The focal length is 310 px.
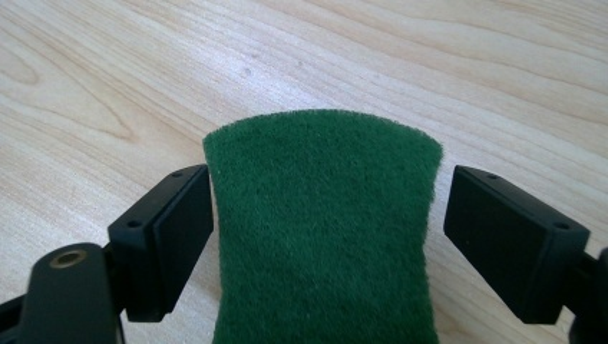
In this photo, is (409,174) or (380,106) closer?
(409,174)

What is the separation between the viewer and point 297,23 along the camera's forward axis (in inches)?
5.49

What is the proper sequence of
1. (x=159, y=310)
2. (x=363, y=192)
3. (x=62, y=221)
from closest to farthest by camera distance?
(x=159, y=310)
(x=363, y=192)
(x=62, y=221)

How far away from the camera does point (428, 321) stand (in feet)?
0.280

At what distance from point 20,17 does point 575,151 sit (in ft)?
0.802

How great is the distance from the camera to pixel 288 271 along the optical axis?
8.8 cm

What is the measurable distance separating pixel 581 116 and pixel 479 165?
5.3cm

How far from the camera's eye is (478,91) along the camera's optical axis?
0.444ft

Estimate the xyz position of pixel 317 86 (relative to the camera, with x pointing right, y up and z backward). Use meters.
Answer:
(0.006, 0.036, -0.133)

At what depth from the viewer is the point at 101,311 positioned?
49mm

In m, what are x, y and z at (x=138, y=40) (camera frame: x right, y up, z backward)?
(-0.072, 0.057, -0.134)

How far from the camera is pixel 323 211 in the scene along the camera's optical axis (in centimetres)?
9.3

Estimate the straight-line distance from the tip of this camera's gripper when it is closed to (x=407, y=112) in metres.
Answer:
0.051

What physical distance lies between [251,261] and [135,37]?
0.367 feet

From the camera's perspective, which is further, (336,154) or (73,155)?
(73,155)

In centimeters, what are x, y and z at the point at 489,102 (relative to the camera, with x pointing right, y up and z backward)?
(8.1, 3.0, -13.4)

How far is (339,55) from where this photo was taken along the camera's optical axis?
5.38 inches

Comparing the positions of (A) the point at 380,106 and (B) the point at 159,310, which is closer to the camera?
(B) the point at 159,310

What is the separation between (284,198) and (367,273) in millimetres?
32

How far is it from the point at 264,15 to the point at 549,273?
13.7 cm

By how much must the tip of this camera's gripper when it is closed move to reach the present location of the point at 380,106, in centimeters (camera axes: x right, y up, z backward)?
(2.4, 3.4, -2.0)

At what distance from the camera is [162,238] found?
2.57 inches

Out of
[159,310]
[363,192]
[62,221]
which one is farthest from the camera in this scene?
[62,221]

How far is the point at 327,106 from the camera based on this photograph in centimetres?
13.1

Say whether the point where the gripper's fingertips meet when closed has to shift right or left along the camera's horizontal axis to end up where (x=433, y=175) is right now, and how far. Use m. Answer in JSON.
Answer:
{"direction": "right", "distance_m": 0.033}

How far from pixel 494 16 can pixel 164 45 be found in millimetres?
150

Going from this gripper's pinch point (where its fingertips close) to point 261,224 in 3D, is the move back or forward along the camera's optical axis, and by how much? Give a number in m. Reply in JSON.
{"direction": "back", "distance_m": 0.021}
